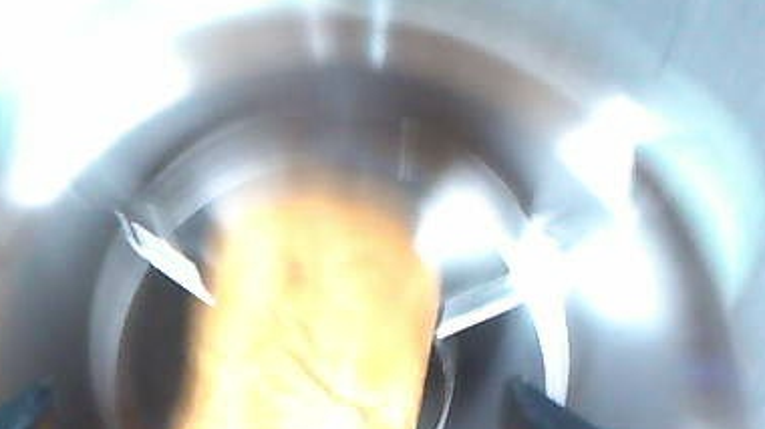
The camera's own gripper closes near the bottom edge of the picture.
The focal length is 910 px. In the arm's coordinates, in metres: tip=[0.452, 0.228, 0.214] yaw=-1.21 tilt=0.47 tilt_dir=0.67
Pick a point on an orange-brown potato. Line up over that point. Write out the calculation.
Orange-brown potato: pixel (292, 409)
Going straight down, the gripper lands at: (316, 374)
Gap right in the picture: about -0.003 m
Gap up in the picture: about -0.006 m
Picture right, in the arm's axes = (cos(yaw), sin(yaw)) = (cos(-1.21), sin(-1.21)) = (0.353, -0.936)
Picture up, in the arm's axes = (-sin(yaw), cos(yaw)) = (0.936, 0.353)
Move = gap right * picture right + gap up * picture up = -0.003 * (0.353, -0.936) + (-0.006) * (0.936, 0.353) = (-0.007, 0.001) m
Goal = tip + move = (0.452, 0.228) + (-0.007, 0.001) = (0.445, 0.229) m
Length of the move = sqrt((-0.007)^2 + 0.001^2) = 0.007 m
Lined up before the move (within 0.02 m)? 0.007 < 0.02, so yes
